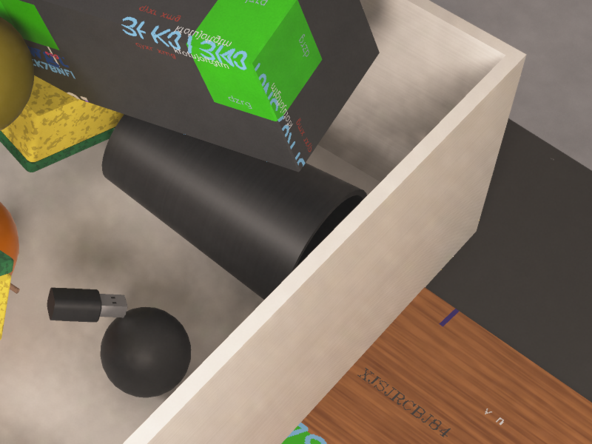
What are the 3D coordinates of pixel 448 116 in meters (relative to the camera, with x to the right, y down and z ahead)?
(0.065, -0.045, 0.902)

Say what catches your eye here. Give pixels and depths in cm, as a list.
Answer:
- ball [146, 352]: 90.0 cm
- plug [83, 305]: 89.8 cm

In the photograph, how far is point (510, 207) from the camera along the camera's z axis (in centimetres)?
103.7

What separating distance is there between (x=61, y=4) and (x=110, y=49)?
2.8cm

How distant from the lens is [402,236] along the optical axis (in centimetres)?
91.6

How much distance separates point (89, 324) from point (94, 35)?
140mm

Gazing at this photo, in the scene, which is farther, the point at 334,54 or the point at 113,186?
the point at 113,186

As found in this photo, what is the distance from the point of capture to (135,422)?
91.8 centimetres

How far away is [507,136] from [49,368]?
0.916 ft

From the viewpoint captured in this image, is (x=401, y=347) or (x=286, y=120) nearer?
(x=286, y=120)

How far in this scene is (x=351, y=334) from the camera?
92.8cm

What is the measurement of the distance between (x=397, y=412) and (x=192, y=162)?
146mm

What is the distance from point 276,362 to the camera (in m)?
0.854

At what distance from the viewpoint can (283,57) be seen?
85.5cm

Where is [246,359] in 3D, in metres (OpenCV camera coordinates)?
(-0.019, 0.054, 0.818)

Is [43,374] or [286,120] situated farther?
[43,374]

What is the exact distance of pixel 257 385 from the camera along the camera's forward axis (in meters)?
0.849

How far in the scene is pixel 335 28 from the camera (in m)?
0.883
